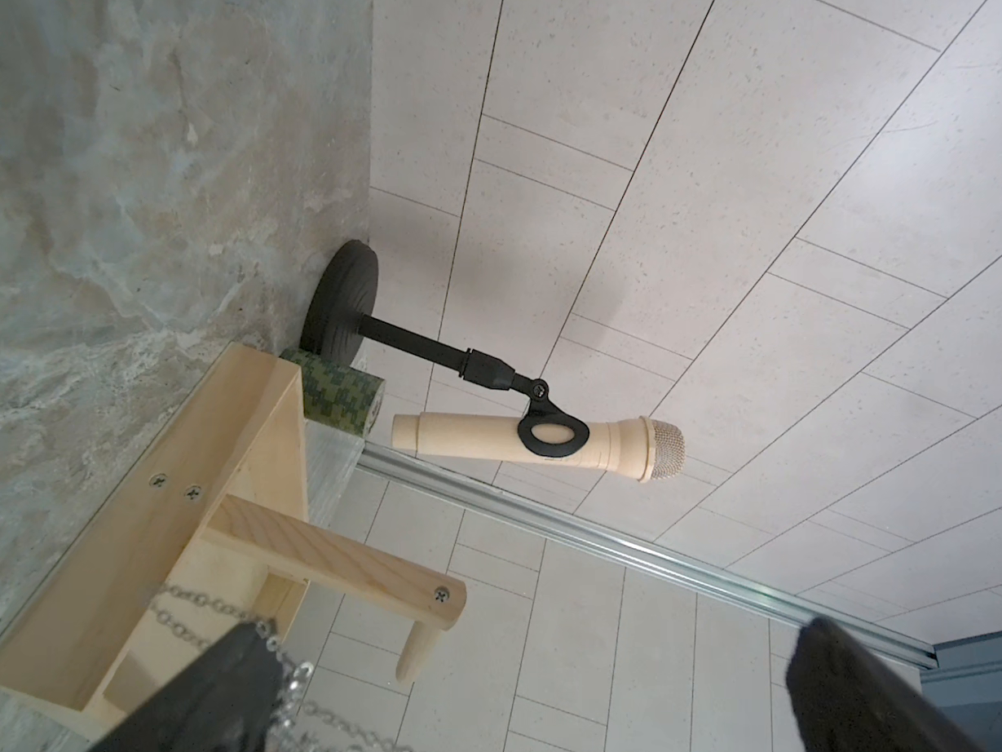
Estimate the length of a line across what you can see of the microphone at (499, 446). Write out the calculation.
True size: about 22.3 cm
Endpoints: (392, 444), (684, 450)
Size in the image = sqrt((684 - 392)^2 + (450 - 444)^2) = 292 px
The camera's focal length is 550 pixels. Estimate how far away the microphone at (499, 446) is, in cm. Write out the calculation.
Depth = focal length * true size / size in the image = 550 * 22.3 / 292 = 42.0 cm
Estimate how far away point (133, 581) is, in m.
0.204
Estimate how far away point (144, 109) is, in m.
0.171
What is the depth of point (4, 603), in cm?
18.1
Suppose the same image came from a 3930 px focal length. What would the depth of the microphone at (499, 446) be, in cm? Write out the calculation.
Depth = focal length * true size / size in the image = 3930 * 22.3 / 292 = 300.1 cm
